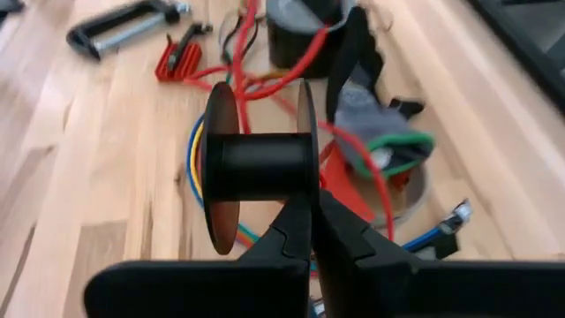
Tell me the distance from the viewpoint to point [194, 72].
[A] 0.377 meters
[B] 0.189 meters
[A]

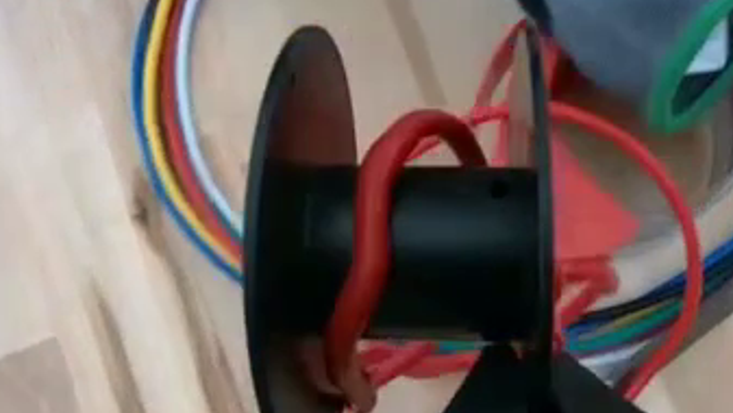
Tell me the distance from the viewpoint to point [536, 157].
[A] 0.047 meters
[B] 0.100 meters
[B]

